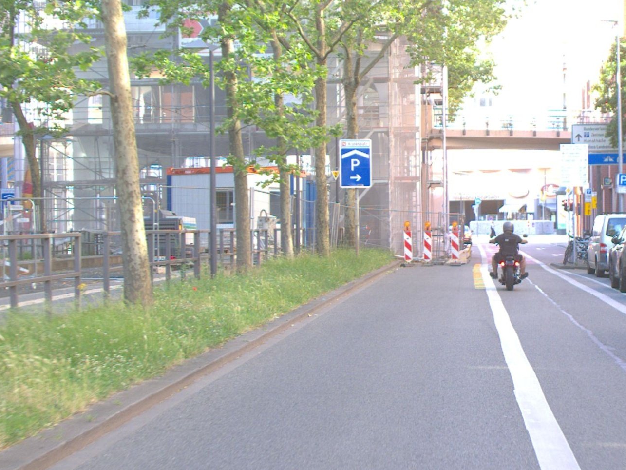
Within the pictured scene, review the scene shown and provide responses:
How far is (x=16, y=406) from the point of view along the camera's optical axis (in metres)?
11.7

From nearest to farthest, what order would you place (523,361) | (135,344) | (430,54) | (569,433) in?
(569,433), (135,344), (523,361), (430,54)

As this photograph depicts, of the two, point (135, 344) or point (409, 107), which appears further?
point (409, 107)

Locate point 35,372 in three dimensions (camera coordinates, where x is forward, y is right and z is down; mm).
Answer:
(12613, -2090, 1024)

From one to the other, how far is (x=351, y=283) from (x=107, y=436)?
79.6 ft

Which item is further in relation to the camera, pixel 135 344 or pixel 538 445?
pixel 135 344

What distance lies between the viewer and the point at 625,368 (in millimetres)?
17561

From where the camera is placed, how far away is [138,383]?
13.9 metres

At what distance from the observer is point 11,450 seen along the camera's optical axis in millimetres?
10145

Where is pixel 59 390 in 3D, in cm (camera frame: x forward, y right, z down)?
(1216, -184, 112)

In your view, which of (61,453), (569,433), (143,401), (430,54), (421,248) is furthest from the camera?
(430,54)

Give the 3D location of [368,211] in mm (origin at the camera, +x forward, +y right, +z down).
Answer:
(62127, 2073, -863)

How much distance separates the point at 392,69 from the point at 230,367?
183ft

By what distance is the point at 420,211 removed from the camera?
66157mm

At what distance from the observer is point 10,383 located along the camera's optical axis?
1219cm

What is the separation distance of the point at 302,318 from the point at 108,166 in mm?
50549

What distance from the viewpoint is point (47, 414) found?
11.5 m

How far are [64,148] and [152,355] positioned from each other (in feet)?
174

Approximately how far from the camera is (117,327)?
51.9 feet

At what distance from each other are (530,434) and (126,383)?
11.9 ft

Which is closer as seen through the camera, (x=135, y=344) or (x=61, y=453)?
(x=61, y=453)

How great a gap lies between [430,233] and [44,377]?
55.2m

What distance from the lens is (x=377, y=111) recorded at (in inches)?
2579
